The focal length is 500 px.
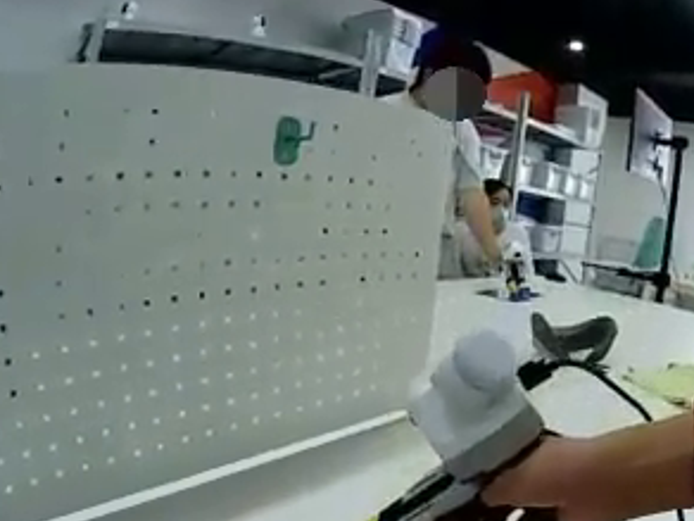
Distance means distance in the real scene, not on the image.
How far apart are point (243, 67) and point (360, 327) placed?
270.7 cm

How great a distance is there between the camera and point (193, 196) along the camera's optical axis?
1.367 ft

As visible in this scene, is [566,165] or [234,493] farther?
[566,165]

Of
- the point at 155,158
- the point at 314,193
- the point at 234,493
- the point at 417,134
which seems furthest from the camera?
the point at 417,134

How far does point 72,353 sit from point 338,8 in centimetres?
346.0

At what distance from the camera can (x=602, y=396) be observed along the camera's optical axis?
68.6 centimetres

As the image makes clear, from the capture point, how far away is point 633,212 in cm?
462.7

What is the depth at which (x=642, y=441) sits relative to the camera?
231mm

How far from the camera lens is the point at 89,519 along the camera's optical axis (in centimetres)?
36.8

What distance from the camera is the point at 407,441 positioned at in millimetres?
538

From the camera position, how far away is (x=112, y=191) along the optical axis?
0.374 metres

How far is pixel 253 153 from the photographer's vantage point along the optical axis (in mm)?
444

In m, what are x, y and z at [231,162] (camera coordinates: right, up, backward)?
(-0.104, 0.088, -0.434)

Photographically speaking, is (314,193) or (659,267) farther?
(659,267)

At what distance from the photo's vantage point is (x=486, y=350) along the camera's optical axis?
0.874ft

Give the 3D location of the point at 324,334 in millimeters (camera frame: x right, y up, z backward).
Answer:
(-24, -75, -519)

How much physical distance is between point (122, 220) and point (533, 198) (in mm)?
4365

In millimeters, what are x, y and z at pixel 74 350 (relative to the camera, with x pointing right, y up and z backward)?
(-227, -56, -366)

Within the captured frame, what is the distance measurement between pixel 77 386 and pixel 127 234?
0.416 ft

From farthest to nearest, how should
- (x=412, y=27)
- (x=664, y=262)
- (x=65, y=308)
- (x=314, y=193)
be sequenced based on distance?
1. (x=412, y=27)
2. (x=664, y=262)
3. (x=314, y=193)
4. (x=65, y=308)

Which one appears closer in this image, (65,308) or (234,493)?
(65,308)

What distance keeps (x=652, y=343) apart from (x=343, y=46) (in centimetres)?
281.3

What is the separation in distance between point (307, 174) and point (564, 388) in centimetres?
53.0
